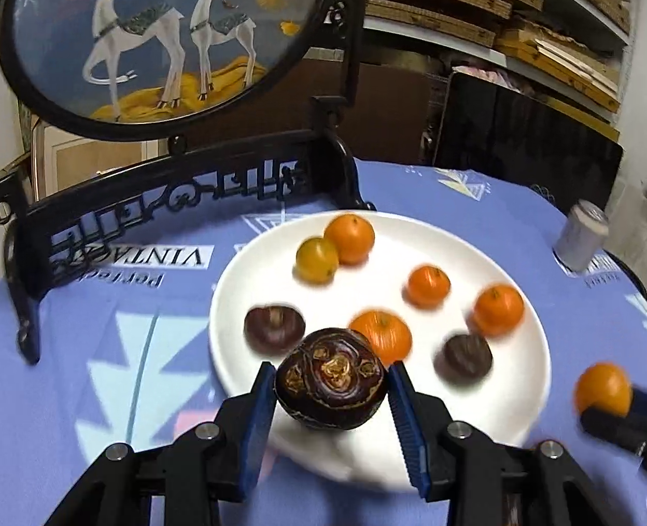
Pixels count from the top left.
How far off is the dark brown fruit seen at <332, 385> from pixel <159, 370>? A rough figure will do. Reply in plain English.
Just about 15 centimetres.
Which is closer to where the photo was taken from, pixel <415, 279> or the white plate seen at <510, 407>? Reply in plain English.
Closer: the white plate seen at <510, 407>
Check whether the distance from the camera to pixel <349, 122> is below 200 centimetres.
Yep
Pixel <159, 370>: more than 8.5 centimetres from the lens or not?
Yep
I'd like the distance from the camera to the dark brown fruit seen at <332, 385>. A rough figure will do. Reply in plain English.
Estimated at 11 centimetres.
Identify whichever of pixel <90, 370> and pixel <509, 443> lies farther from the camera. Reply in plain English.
I'd go with pixel <90, 370>.
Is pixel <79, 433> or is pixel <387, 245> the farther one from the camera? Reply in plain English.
It's pixel <387, 245>.
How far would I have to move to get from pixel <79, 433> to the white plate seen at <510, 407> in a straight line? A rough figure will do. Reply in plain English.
Roughly 30 centimetres in a straight line.
